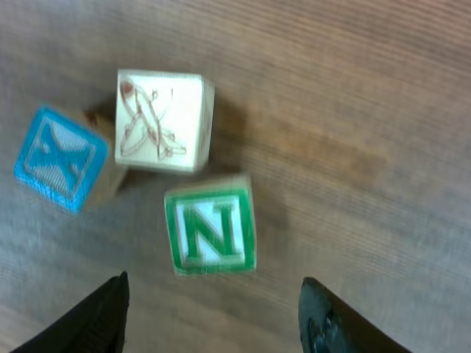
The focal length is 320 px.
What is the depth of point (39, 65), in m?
0.140
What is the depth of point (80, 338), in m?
0.063
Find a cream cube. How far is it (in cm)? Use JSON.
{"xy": [165, 99], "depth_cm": 10.4}
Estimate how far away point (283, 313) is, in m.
0.143
